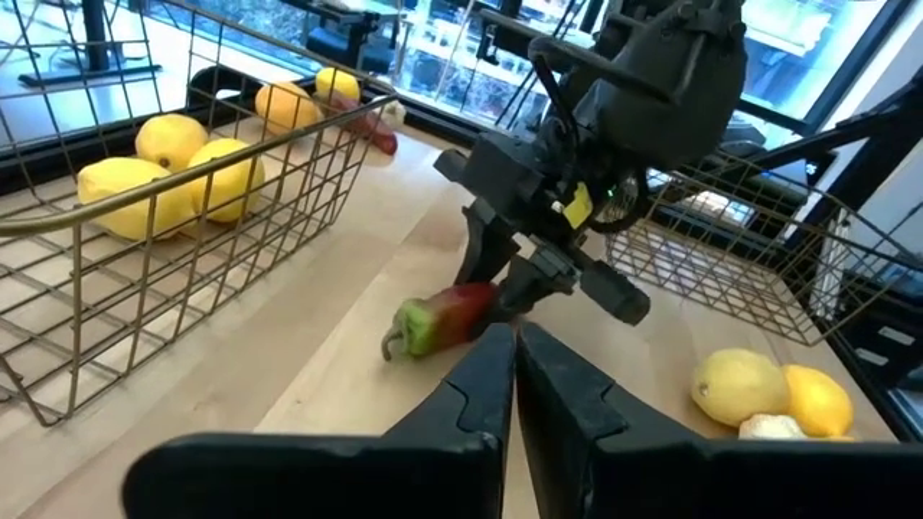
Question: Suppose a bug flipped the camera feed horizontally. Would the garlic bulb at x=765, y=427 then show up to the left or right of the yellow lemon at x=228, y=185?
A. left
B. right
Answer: A. left

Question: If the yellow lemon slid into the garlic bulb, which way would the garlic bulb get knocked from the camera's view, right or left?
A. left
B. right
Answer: B. right

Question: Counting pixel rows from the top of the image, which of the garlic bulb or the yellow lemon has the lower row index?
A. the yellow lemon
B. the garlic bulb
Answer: A. the yellow lemon

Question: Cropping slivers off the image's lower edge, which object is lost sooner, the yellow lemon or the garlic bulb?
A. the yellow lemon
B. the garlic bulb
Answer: B. the garlic bulb

